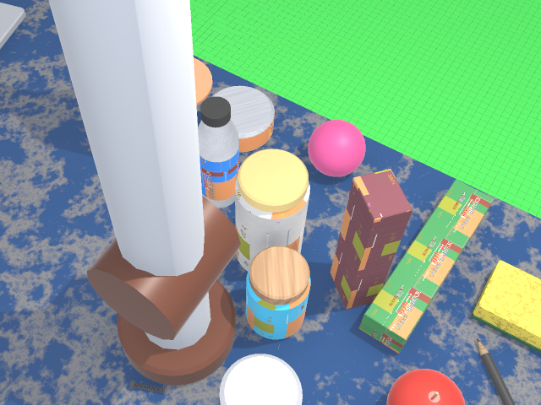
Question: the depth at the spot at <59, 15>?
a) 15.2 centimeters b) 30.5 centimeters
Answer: b

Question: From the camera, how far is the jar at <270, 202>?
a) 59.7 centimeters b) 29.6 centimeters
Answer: a

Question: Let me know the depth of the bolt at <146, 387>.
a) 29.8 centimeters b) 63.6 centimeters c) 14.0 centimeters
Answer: b

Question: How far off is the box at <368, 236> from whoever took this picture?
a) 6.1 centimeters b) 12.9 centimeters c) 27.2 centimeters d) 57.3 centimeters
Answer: d

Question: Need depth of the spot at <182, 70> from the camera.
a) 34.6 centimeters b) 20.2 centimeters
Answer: a

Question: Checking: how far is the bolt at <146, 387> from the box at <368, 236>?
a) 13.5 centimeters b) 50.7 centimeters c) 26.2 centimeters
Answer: c

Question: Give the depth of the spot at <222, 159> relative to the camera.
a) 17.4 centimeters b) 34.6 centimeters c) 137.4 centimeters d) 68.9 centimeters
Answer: d

